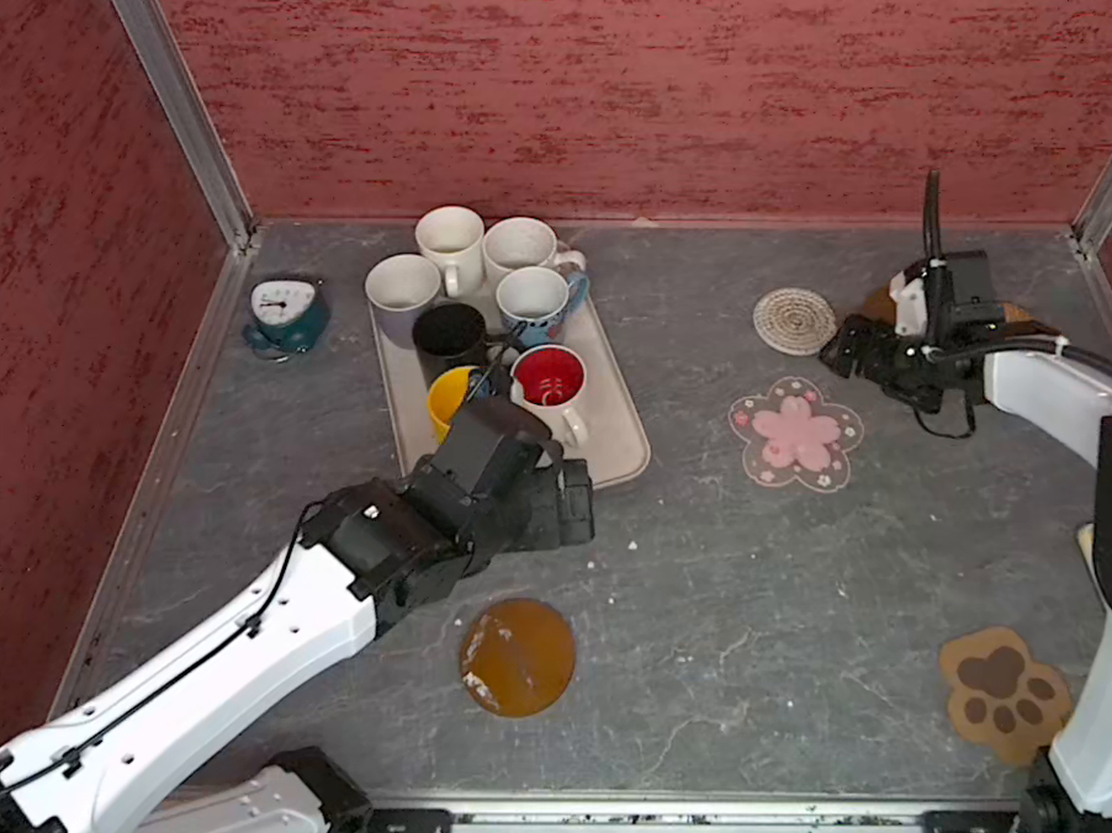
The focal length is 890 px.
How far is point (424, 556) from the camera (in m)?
0.545
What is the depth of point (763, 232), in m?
1.241
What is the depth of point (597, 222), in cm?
127.5
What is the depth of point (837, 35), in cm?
102.9
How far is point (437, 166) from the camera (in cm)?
120.0
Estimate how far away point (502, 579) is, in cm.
92.0
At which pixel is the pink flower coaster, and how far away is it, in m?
(792, 433), 1.031 m
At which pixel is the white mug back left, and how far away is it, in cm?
(400, 285), 107.8 cm
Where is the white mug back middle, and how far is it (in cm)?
(453, 237), 112.4 cm
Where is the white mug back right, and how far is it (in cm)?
(513, 244), 113.2 cm
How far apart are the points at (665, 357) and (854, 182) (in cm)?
36.5
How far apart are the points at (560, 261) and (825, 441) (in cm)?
37.9
